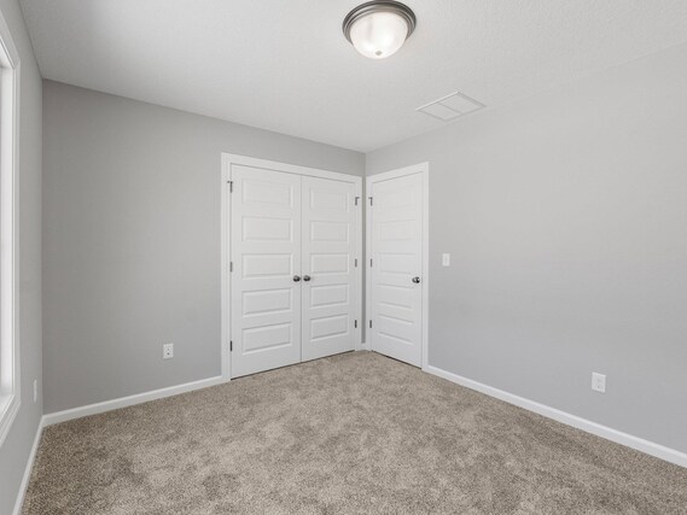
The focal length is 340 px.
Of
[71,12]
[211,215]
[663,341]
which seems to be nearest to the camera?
[71,12]

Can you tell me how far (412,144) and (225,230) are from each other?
7.02 feet

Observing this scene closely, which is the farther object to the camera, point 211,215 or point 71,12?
point 211,215

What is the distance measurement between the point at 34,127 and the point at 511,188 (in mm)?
3396

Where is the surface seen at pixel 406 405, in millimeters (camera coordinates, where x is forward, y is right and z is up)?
(2730, 500, -1190)

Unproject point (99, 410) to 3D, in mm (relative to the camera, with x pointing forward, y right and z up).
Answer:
(2557, -1862, -1169)

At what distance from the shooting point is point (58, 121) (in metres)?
2.41

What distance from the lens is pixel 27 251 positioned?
73.5 inches

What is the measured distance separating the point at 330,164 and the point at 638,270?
290 cm

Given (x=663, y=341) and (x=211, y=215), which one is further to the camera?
(x=211, y=215)

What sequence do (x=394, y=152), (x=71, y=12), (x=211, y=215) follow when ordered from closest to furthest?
(x=71, y=12), (x=211, y=215), (x=394, y=152)

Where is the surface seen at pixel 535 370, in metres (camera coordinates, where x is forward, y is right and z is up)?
(2.69, 1.50, -0.89)

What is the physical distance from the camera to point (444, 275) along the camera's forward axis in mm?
3342

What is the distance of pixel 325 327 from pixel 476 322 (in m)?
1.64

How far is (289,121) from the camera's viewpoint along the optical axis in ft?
10.5

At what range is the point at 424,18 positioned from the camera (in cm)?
181

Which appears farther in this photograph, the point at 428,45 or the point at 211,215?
the point at 211,215

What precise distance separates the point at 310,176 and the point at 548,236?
235 cm

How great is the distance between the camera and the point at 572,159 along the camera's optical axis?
8.10 feet

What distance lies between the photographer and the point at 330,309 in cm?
393

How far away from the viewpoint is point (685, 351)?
6.67 ft

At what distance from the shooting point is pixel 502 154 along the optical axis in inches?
114

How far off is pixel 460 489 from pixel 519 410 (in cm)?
117
